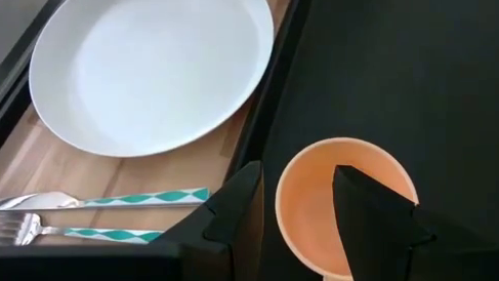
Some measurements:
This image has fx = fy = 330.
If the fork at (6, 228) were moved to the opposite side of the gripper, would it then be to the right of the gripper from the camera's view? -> yes
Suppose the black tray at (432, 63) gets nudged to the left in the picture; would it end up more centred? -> yes
